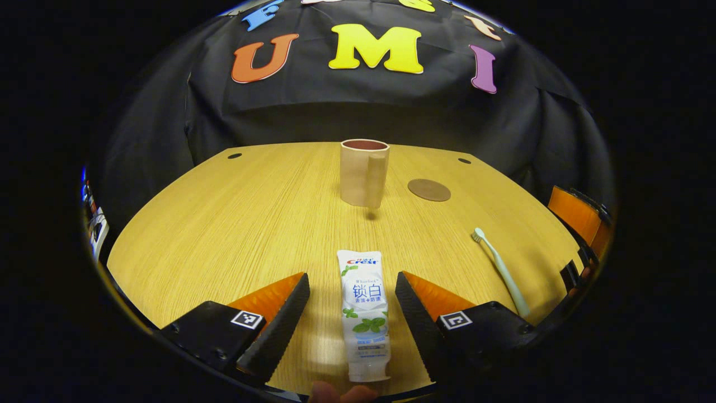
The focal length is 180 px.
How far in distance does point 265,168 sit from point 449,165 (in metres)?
0.51

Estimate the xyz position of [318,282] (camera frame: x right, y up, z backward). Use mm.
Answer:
(-38, -87, -162)

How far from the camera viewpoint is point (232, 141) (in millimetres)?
551

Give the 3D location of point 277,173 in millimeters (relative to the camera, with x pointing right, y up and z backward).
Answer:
(-175, 83, -368)

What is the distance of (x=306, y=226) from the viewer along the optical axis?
23.2 cm

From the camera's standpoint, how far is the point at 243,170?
383 millimetres

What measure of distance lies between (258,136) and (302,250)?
1.957 ft

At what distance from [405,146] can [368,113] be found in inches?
7.42

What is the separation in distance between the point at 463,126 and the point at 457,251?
63.3cm

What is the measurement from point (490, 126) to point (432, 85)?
0.30 metres

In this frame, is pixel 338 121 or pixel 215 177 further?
pixel 338 121

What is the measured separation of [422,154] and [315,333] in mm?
590

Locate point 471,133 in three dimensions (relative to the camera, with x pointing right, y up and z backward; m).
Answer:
(0.468, 0.337, -0.561)

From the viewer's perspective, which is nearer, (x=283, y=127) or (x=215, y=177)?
(x=215, y=177)

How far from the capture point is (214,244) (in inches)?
7.12

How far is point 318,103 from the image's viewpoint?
50.8 centimetres

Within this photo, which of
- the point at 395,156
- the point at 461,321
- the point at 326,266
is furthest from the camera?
the point at 395,156

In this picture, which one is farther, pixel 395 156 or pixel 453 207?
pixel 395 156

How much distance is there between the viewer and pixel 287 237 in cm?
21.2

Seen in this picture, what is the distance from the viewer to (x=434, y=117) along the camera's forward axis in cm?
55.4

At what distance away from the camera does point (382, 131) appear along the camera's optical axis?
0.59 meters

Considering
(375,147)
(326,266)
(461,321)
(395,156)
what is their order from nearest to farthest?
(461,321) → (326,266) → (375,147) → (395,156)

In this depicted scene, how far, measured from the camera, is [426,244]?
213 millimetres
